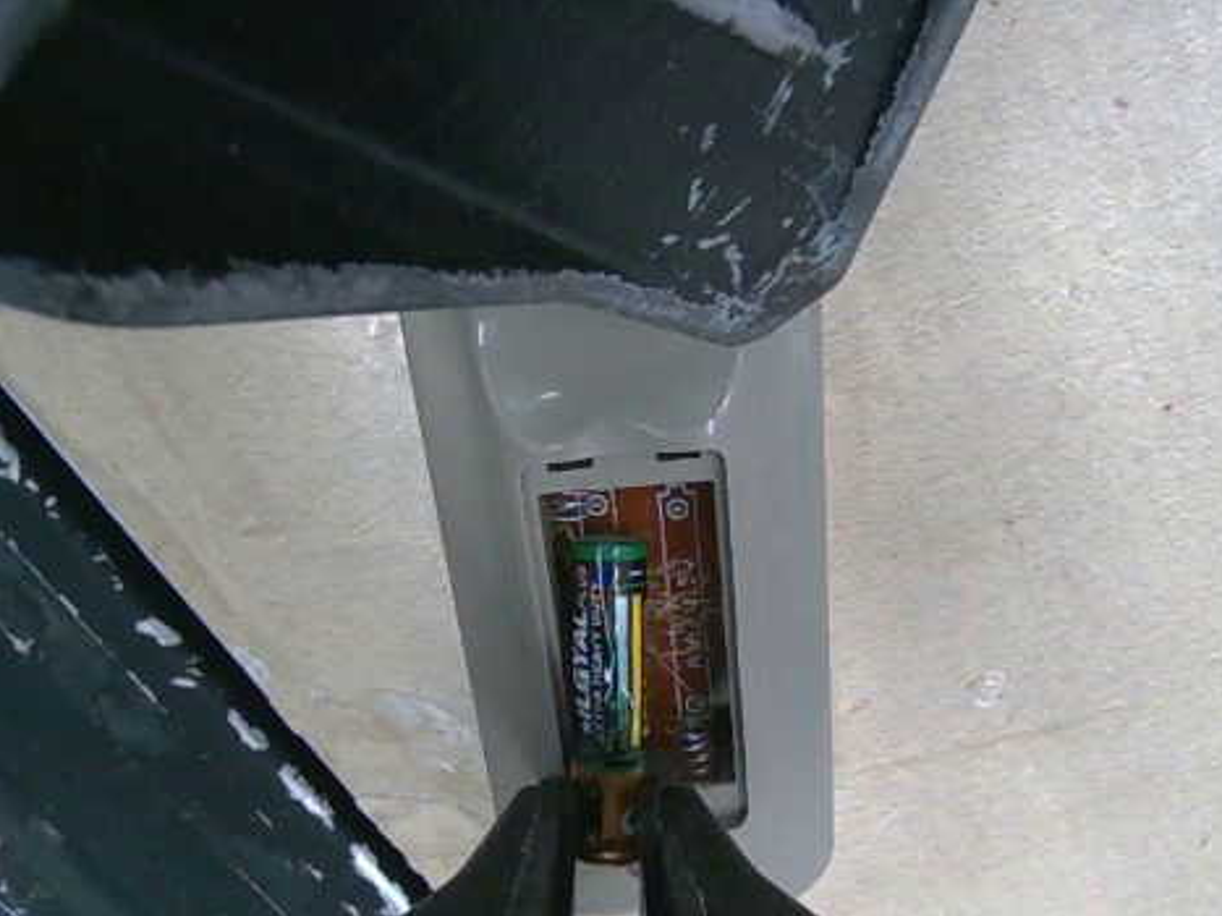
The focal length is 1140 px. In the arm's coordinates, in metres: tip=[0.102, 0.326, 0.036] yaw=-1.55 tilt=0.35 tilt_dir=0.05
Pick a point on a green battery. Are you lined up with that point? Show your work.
Green battery: pixel (608, 587)
Going straight down, the gripper lands at: (610, 779)
Gap right in the picture ≈ 0.001 m
Gap up in the picture ≈ 0.027 m
Picture right, in the arm's axes = (cos(yaw), sin(yaw)) = (cos(-1.55), sin(-1.55)) = (0.021, -1.000)
Picture up, in the arm's axes = (-sin(yaw), cos(yaw)) = (1.000, 0.021)
Move = gap right × picture right + gap up × picture up = 0.001 × (0.021, -1.000) + 0.027 × (1.000, 0.021) = (0.027, 0.000) m
Target = tip + move = (0.102, 0.326) + (0.027, 0.000) = (0.129, 0.326) m
Length of the move = √(0.027² + 0.000²) = 0.027 m
Lined up (within 0.02 m)? 0.027 ≥ 0.02, so no
